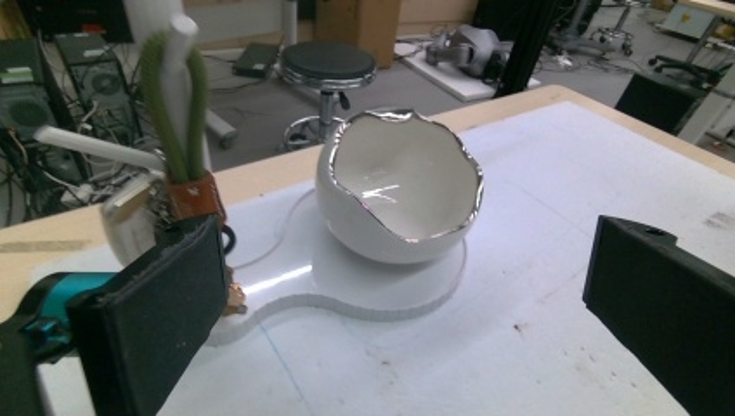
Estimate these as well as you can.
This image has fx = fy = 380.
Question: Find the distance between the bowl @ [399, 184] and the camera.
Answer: Roughly 35.5 centimetres from the viewpoint.

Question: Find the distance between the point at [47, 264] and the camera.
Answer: Roughly 31.8 centimetres from the viewpoint.

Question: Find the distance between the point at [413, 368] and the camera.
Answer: Roughly 26.9 centimetres from the viewpoint.

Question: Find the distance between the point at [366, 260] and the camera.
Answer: Roughly 32.0 centimetres from the viewpoint.

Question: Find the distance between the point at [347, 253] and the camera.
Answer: Roughly 32.4 centimetres from the viewpoint.

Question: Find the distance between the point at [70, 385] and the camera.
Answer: Roughly 23.4 centimetres from the viewpoint.

